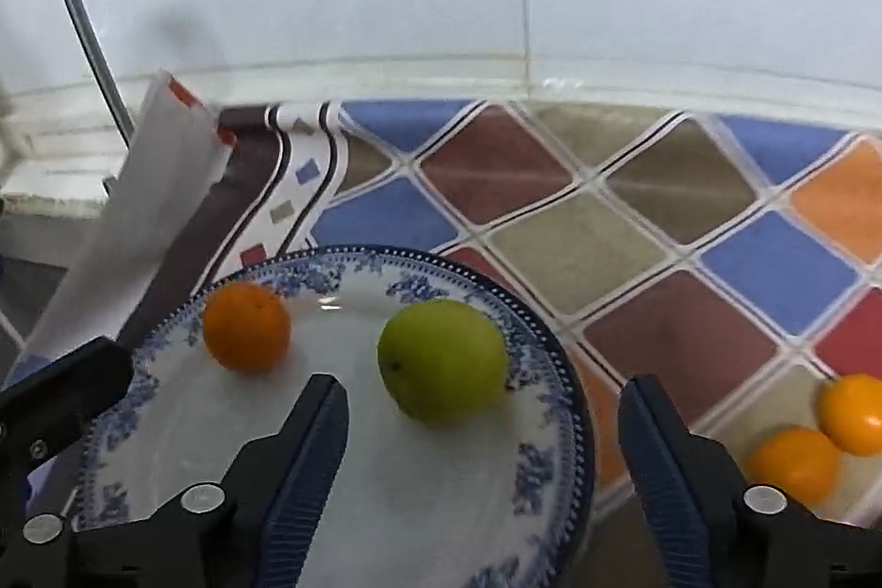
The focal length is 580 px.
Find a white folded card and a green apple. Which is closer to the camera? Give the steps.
White folded card: at (145, 203), depth ≈ 29.6 cm
Green apple: at (442, 359), depth ≈ 19.9 cm
Comparison: 19.9 < 29.6
Closer to the camera: green apple
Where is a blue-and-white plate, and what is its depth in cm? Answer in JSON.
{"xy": [532, 533], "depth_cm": 17.9}
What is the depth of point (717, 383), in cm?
22.8
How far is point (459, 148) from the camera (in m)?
0.333
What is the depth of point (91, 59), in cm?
25.4
